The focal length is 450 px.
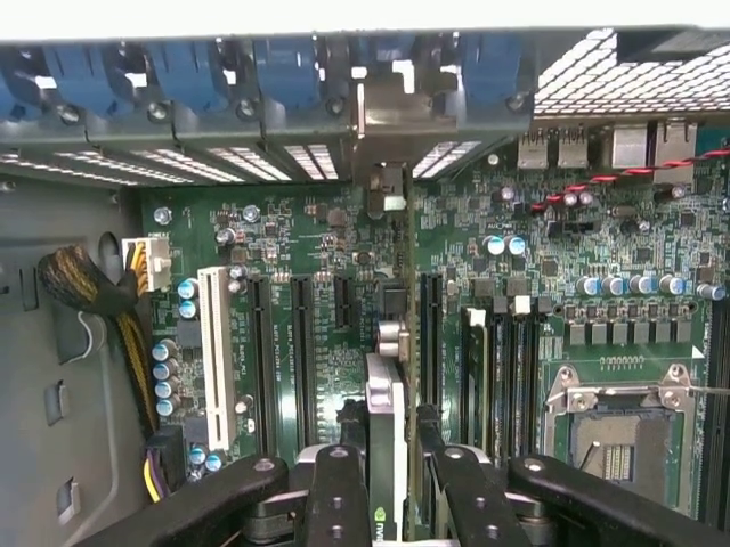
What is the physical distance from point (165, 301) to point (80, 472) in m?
0.079

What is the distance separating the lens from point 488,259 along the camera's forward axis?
0.706ft

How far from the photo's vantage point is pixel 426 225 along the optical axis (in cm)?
21.3

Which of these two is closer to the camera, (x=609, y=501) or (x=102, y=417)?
(x=609, y=501)

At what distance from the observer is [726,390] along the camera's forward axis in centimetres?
20.1

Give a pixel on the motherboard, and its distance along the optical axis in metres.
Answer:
(297, 261), 0.214 metres

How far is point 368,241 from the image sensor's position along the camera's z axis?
0.701 ft

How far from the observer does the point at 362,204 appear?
0.212m

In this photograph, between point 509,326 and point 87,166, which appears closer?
point 87,166

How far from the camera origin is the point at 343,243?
0.700 ft

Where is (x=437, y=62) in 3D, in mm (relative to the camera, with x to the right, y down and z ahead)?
(16, -48, 99)

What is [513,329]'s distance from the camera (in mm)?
214

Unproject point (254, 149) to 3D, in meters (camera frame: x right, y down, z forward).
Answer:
(-0.029, -0.035, 0.121)

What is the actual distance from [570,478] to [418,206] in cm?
14.1

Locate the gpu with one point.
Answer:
[386, 456]

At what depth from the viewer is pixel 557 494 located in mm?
92

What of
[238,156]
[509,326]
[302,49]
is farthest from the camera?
[509,326]

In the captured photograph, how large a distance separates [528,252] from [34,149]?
0.193 metres

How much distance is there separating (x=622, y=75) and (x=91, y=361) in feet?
0.707
